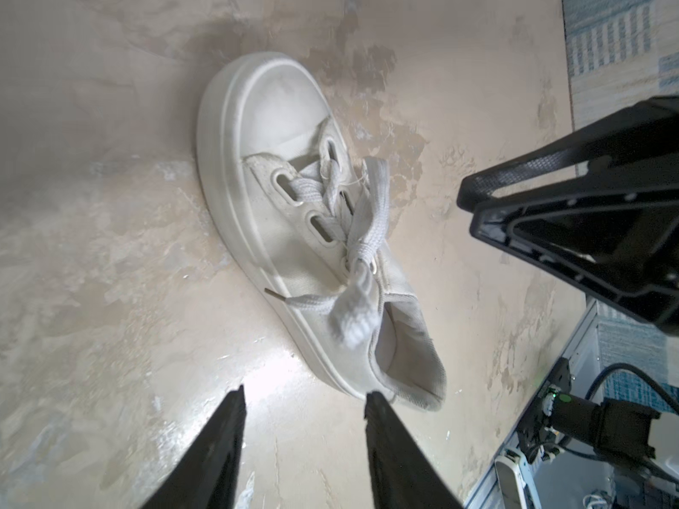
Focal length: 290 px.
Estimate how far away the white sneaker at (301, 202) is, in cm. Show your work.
Actual size ≈ 22.1 cm
Opposite edges: (260, 52), (356, 396)
Apparent size = sqrt((356 - 260)^2 + (396 - 52)^2) = 357 px
Distance from the camera = focal length * actual size / apparent size = 290 * 22.1 / 357 = 18.0 cm
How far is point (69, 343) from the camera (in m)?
0.158
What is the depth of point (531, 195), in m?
0.114
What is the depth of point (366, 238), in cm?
16.2
